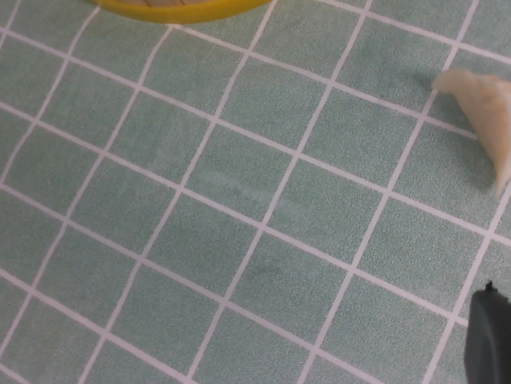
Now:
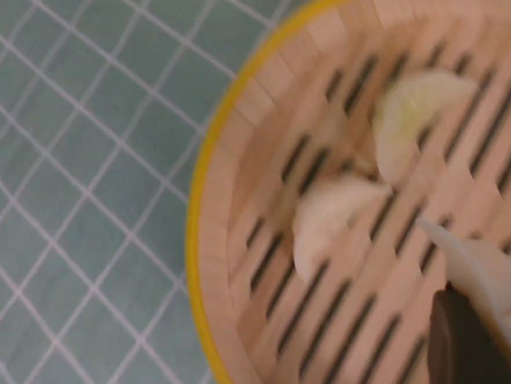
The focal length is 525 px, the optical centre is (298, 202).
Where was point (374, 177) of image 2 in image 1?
out of view
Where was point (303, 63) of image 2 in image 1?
out of view
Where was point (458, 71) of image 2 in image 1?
out of view
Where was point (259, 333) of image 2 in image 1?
out of view
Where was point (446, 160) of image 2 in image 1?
out of view
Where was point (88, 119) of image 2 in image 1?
out of view
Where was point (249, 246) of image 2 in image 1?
out of view
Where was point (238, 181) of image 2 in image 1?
out of view
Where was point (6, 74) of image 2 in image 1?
out of view
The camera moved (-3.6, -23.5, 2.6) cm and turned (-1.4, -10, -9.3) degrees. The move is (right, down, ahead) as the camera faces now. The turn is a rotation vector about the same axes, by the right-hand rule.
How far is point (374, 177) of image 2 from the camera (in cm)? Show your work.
Same point in image 1: out of view, so can't triangulate
Depth by eye ≈ 27.0 cm
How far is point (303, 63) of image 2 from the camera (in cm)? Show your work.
Same point in image 1: out of view, so can't triangulate
Depth by eye ≈ 26.8 cm
